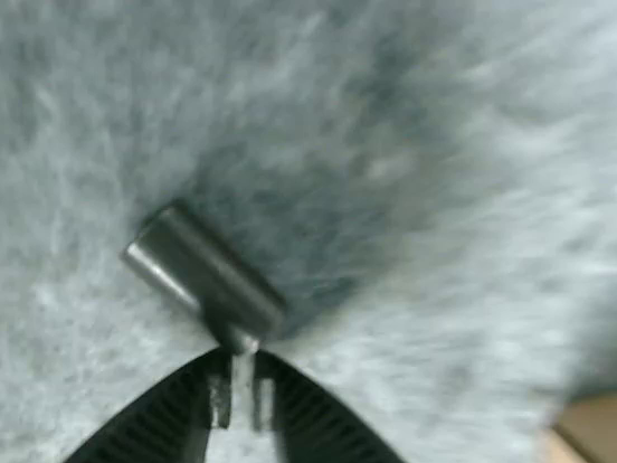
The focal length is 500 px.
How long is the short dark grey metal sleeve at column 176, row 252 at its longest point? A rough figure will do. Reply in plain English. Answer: Measured along its longest side, the short dark grey metal sleeve at column 176, row 252 is about 4 cm.
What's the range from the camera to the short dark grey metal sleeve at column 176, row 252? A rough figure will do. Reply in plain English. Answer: From where the picture was taken, the short dark grey metal sleeve at column 176, row 252 is about 11 cm away.
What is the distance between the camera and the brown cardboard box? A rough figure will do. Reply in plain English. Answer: The brown cardboard box appears at a camera distance of 14 cm.
